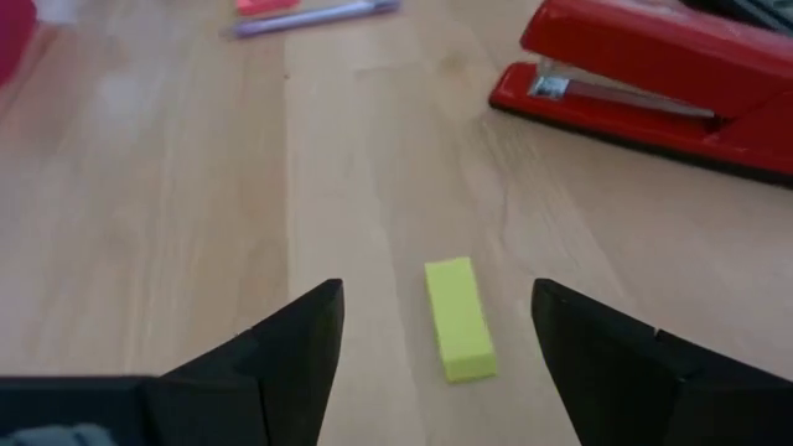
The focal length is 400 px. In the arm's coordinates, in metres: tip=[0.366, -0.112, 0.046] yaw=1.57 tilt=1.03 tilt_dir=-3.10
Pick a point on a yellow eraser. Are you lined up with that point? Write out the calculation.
Yellow eraser: pixel (459, 317)
Where the gripper would land if it went straight down: (435, 364)
Offset right in the picture ≈ 0.010 m
Offset up in the picture ≈ 0.016 m
Picture right, in the arm's axes = (cos(yaw), sin(yaw)) = (cos(1.57), sin(1.57)) = (0.001, 1.000)
Picture up, in the arm's axes = (-sin(yaw), cos(yaw)) = (-1.000, 0.001)
Move = offset right · picture right + offset up · picture up = 0.010 · (0.001, 1.000) + 0.016 · (-1.000, 0.001) = (-0.016, 0.010) m
New position = tip + move = (0.366, -0.112) + (-0.016, 0.010) = (0.350, -0.102) m
Length of the move = √((-0.016)² + 0.010²) = 0.019 m
Lined up (within 0.02 m)? 0.019 < 0.02, so yes
